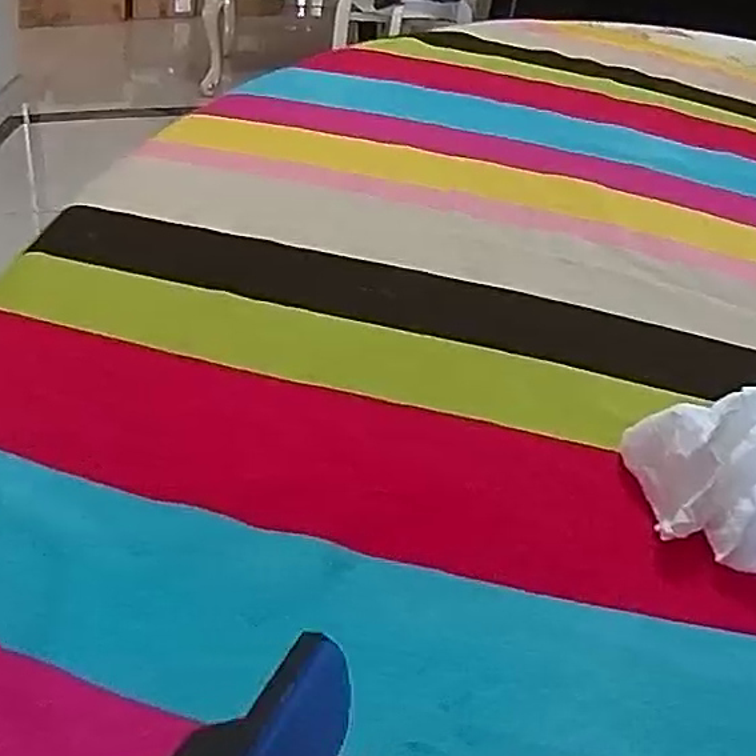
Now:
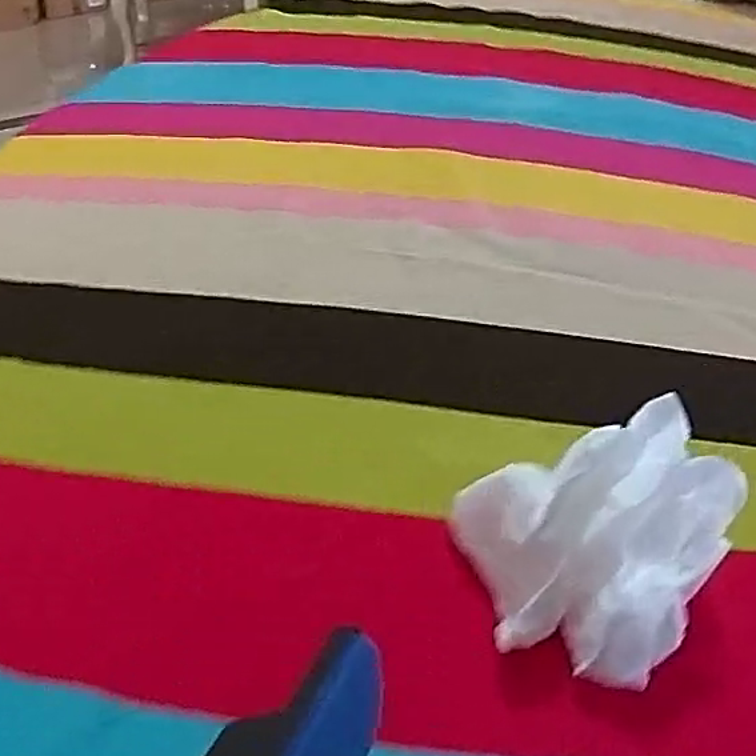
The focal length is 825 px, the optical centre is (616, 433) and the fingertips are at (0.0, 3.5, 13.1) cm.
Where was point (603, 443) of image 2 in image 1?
[749, 393]
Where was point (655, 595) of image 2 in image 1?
out of view
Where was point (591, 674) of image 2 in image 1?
[728, 560]
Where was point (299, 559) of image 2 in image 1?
[500, 466]
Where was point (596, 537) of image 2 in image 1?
[739, 460]
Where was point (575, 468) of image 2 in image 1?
[731, 406]
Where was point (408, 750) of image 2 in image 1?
[585, 606]
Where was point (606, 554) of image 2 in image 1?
[746, 472]
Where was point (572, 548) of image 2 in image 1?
[724, 464]
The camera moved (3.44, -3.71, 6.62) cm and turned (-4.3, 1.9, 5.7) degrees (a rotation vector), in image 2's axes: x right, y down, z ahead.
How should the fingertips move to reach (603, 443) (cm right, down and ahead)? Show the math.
In image 1: (749, 393)
Lens distortion: small
With the camera's turn undone = (749, 393) rotated by (4.3, -1.9, -5.7) degrees = (714, 319)
Shift in y = 319 - 443 = -124 px
Pixels from centre = 319 - 433 = -114 px
Depth = (focal length * move down - pixels from centre * move ahead) / shift = (825 * (-3.71) - (-114) * 6.62) / (-124) = (-3060.75 - (-754.68)) / (-124) = -2306.07 / (-124) = 18.6 cm
Right of the camera = (x - centre x) * depth / focal length = (603 - 616) * 18.6 / 825 = -0.3 cm
Down from the camera = (y - centre y) * depth / focal length = (443 - 433) * 18.6 / 825 = 0.2 cm
From the fingertips = (right, down, depth) - fingertips = (-0.3, 0.2, 18.6) - (0.0, 3.5, 13.1) = (-0.3, -3.3, 5.5) cm
Would the fingertips close on that exact spot? no
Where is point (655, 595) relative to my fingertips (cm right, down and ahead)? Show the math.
In image 1: out of view, so can't triangulate
Estimated depth: about 17.9 cm
Right of the camera = (x - centre x) * depth / focal length = (655 - 616) * 17.9 / 825 = 0.8 cm
Down from the camera = (y - centre y) * depth / focal length = (595 - 433) * 17.9 / 825 = 3.5 cm
From the fingertips = (right, down, depth) - fingertips = (0.8, 3.5, 17.9) - (0.0, 3.5, 13.1) = (0.8, 0.0, 4.8) cm
Would the fingertips close on that exact spot? no
